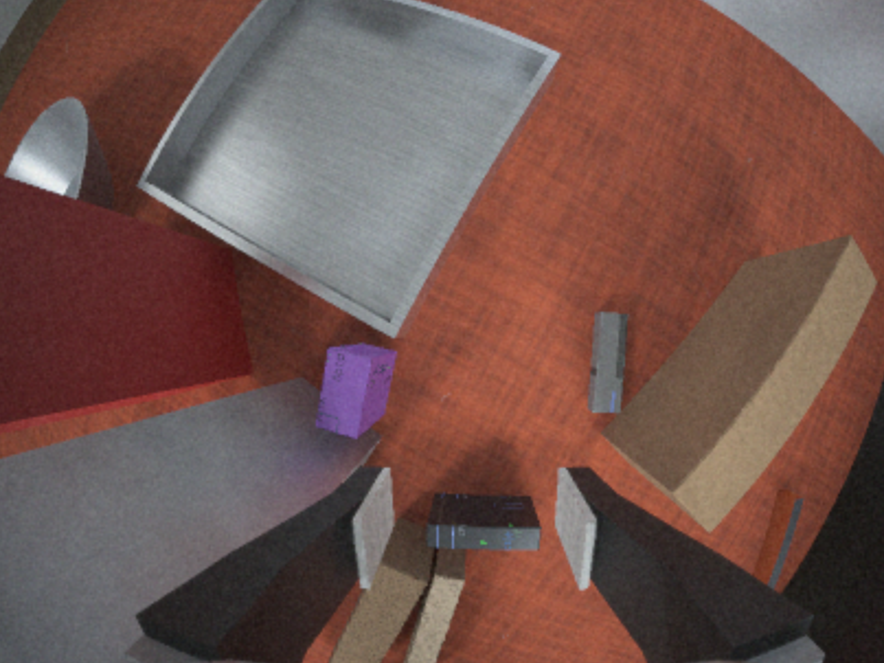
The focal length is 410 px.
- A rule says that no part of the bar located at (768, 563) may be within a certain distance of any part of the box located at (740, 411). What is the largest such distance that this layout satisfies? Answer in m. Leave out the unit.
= 0.12
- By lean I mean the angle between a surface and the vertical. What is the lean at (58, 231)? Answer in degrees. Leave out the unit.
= 0
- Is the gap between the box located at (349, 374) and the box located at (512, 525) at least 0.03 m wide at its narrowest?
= yes
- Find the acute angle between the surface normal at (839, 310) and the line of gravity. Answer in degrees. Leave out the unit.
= 0
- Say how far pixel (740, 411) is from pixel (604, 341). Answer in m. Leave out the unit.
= 0.09
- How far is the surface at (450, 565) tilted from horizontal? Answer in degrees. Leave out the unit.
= 90
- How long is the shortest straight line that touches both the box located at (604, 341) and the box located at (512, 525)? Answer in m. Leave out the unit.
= 0.06
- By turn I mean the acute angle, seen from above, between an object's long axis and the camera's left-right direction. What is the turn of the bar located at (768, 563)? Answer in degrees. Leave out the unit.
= 85
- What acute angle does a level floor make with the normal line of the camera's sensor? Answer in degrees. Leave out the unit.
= 85
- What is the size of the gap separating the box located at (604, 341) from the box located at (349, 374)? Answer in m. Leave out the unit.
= 0.11
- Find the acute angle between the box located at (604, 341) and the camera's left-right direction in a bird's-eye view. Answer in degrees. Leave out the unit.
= 86
